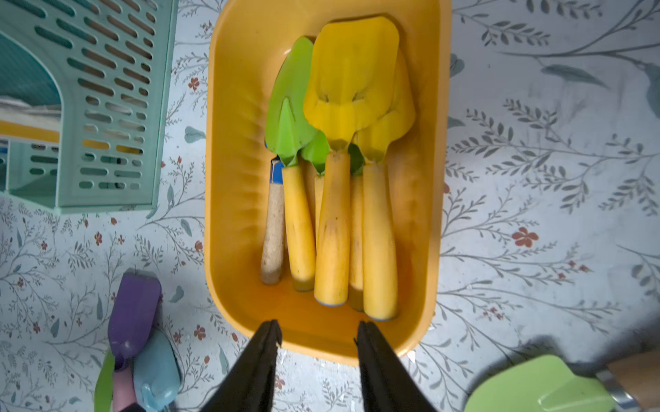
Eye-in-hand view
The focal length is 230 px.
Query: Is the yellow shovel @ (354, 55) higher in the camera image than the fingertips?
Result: yes
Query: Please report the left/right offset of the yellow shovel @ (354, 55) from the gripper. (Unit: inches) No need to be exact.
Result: right: 1 inch
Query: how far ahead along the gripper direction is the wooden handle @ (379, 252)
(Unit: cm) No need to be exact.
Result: 6 centimeters
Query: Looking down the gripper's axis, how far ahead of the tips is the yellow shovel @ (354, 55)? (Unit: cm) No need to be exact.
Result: 13 centimeters
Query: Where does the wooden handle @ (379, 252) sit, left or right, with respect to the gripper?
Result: right
